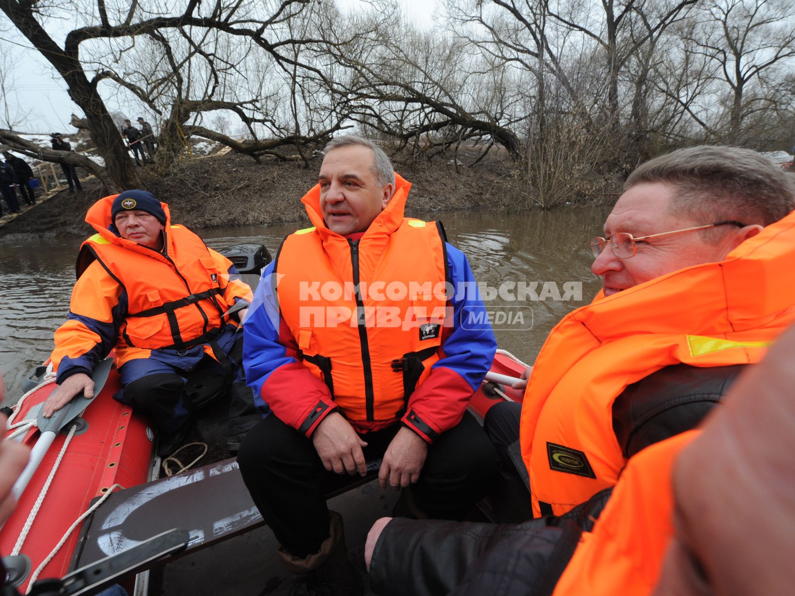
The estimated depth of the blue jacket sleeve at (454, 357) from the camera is 124.1 cm.
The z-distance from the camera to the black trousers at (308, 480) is 113.4 cm.
